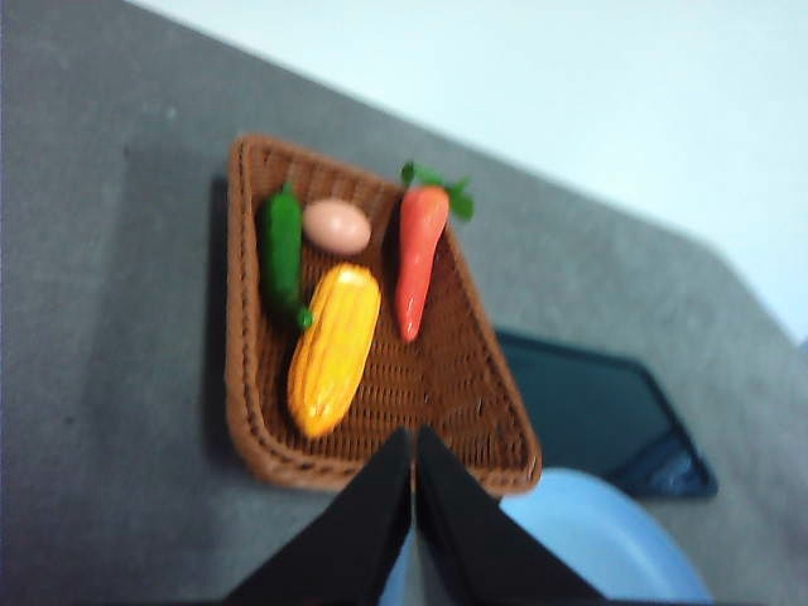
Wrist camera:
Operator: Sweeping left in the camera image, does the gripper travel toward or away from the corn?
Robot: Toward.
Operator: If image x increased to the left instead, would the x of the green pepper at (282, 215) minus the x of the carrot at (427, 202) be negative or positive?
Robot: Positive.
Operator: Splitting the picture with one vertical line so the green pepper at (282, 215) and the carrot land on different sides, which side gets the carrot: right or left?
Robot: Right.
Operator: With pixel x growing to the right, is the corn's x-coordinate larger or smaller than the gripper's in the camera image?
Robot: Smaller.
